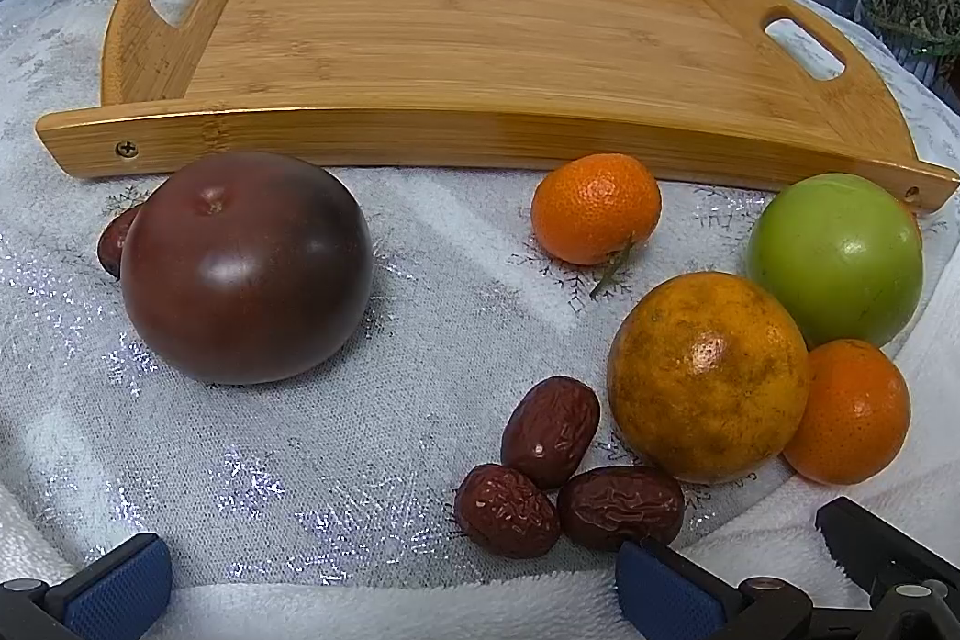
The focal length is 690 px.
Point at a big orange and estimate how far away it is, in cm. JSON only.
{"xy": [708, 373], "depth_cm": 14.3}
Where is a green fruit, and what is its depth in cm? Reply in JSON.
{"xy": [838, 258], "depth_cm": 16.4}
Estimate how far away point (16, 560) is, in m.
0.125
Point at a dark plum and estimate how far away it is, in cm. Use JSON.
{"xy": [244, 268], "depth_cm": 15.3}
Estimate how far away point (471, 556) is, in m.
0.154
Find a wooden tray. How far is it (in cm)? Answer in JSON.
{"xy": [475, 29], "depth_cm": 29.6}
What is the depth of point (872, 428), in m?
0.147
